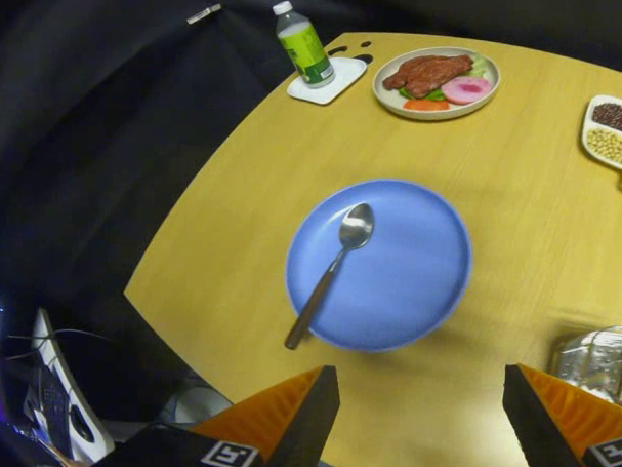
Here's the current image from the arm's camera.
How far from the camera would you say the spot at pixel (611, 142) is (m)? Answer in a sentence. Relative to the camera, the spot at pixel (611, 142) sits at a depth of 0.281 m.
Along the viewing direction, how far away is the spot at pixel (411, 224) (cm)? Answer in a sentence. The camera is separated from the spot at pixel (411, 224) by 35.5 cm.
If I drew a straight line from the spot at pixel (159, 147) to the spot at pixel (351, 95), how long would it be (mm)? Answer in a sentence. A string stretched from the spot at pixel (159, 147) to the spot at pixel (351, 95) would measure 576 mm.
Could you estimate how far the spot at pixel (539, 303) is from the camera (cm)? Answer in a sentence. The camera sees the spot at pixel (539, 303) at a depth of 25.9 cm.
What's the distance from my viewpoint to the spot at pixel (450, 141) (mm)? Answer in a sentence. The spot at pixel (450, 141) lies at roughly 401 mm from the camera.
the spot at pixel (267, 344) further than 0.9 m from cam Nope
